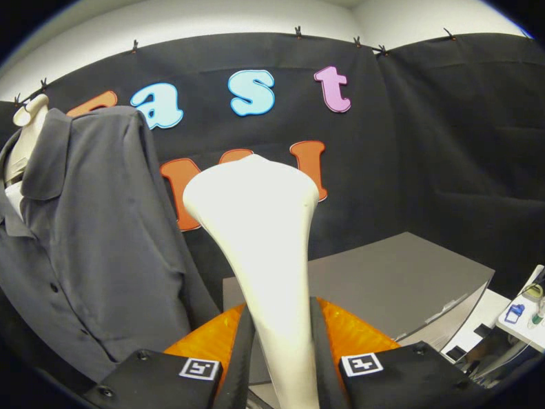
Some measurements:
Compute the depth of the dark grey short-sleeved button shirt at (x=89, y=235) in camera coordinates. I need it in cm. The camera is 21 cm from the dark grey short-sleeved button shirt at (x=89, y=235).
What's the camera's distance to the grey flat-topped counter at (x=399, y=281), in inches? 14 in, roughly.
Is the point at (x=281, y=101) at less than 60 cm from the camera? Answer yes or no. No.
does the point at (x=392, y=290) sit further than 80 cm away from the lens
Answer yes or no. No.
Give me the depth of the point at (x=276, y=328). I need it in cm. Roughly 11 cm from the viewpoint.
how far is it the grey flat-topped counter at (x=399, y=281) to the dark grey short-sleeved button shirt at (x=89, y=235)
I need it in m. Roughly 0.52 m.
